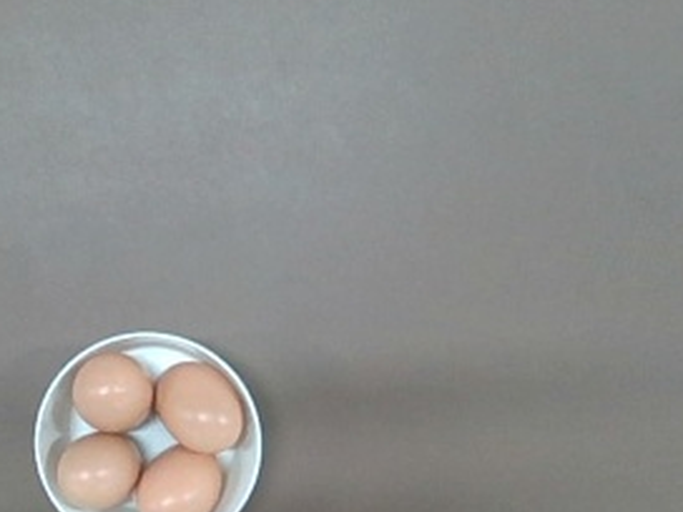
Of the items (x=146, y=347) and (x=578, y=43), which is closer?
(x=146, y=347)

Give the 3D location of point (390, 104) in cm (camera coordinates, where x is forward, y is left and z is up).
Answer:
(54.9, -2.4, 8.1)

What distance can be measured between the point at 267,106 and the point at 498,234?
0.476 ft

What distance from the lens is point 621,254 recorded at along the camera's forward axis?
1.857 feet

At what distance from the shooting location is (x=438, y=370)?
1.823 feet

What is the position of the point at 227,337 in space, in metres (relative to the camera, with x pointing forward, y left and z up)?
(0.541, 0.064, -0.046)

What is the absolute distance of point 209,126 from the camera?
0.538m

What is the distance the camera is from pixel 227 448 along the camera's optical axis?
503 millimetres

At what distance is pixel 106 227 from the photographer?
1.746ft

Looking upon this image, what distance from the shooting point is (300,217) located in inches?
21.45

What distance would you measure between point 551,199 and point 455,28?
4.17 inches

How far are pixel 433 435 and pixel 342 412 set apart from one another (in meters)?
0.053

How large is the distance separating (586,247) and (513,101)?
89 mm

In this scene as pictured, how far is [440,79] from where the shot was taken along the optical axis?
1.812ft

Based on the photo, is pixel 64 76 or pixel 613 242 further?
pixel 613 242

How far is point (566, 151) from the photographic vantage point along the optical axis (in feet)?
1.842

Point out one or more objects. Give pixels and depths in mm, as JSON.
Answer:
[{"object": "brown table", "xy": [591, 136], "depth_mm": 563}]
